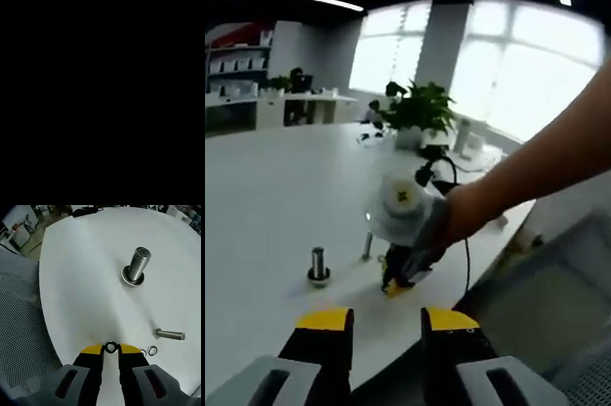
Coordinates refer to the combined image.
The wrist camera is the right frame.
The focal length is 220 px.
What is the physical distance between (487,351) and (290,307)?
288 millimetres

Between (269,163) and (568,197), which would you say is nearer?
(269,163)

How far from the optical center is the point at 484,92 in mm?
2441

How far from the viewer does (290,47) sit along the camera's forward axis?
372.8 cm

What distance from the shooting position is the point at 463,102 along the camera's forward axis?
8.683ft

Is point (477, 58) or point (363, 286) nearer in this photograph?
point (363, 286)

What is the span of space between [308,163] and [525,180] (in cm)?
66.6

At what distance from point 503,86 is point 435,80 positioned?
2.998ft

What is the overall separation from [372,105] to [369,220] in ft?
3.110

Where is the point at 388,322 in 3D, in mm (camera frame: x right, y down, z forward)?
(-24, 172, 285)

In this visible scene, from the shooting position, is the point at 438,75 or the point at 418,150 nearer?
the point at 418,150

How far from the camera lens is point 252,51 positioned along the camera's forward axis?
10.372 feet

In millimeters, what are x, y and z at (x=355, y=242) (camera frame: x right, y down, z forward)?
(-102, 76, 417)

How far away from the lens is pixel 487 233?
574mm

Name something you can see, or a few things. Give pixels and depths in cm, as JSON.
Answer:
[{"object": "potted plant", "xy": [419, 108], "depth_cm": 97.7}, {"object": "stud", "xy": [318, 266], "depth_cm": 28.9}]

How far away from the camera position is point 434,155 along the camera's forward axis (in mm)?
1040

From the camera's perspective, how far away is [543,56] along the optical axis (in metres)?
1.800

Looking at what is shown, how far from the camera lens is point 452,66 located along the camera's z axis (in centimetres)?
244.8
